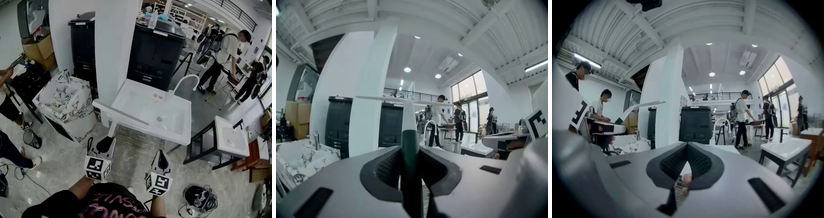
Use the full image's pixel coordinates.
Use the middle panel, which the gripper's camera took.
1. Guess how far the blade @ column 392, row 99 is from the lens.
about 0.17 metres
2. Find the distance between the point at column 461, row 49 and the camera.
about 3.41 metres
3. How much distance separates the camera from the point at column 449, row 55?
about 4.03 metres
